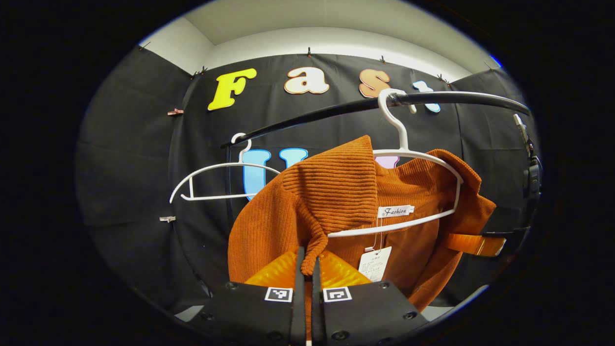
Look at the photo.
Between the spot at pixel (309, 229) and the spot at pixel (254, 183), the one lying at greater depth is the spot at pixel (254, 183).
The distance from the camera to the spot at pixel (209, 96) comes out to 29.1 inches.
From the spot at pixel (334, 87) to the spot at pixel (209, 96) it is 30.4 inches.
Looking at the spot at pixel (334, 87) and the spot at pixel (233, 266), what sits nearer the lens is the spot at pixel (233, 266).
Seen from the camera, the spot at pixel (260, 284) lies at a depth of 2.8 inches.
The spot at pixel (293, 135) lies at roughly 28.2 inches from the camera.
Measured in 3D, the distance from the spot at pixel (309, 229) to the spot at pixel (293, 135) is 25.3 inches.
